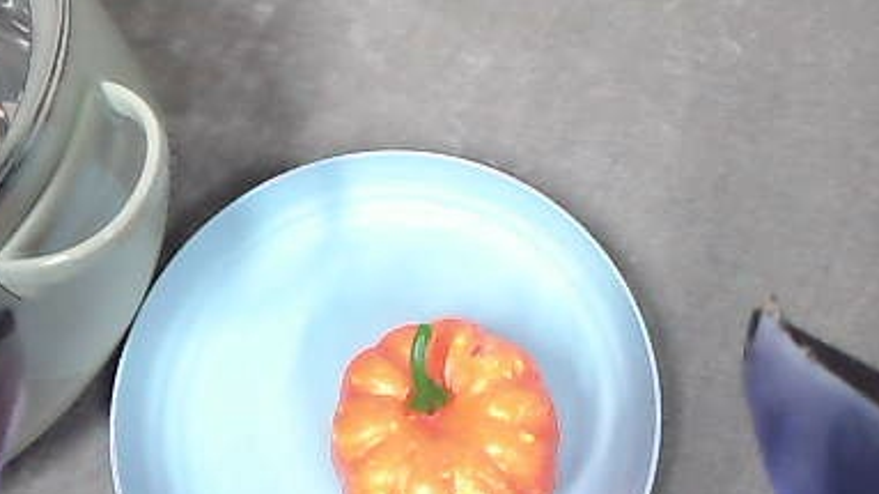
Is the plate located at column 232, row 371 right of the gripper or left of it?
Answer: left
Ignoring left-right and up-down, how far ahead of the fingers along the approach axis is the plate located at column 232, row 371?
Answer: 23.3 centimeters
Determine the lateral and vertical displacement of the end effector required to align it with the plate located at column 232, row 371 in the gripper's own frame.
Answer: left by 6.1 centimeters, down by 16.2 centimeters
